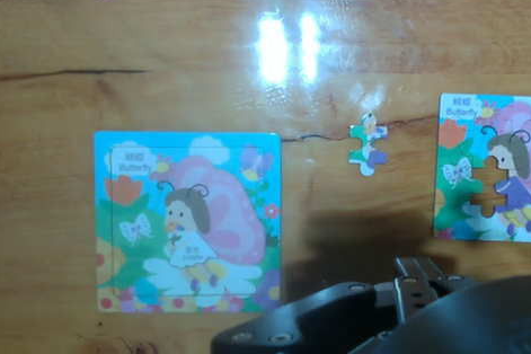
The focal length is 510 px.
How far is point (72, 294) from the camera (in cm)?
42.0
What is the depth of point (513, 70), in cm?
42.2
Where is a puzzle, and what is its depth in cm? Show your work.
Pixel: (524, 130)
Edges: (505, 240), (513, 96)
Apparent size = √((513 - 505)² + (240 - 96)²) = 144 px
Actual size ≈ 12.0 cm
Depth = focal length · actual size / apparent size = 510 · 12.0 / 144 = 42.5 cm
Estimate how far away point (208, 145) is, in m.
0.414
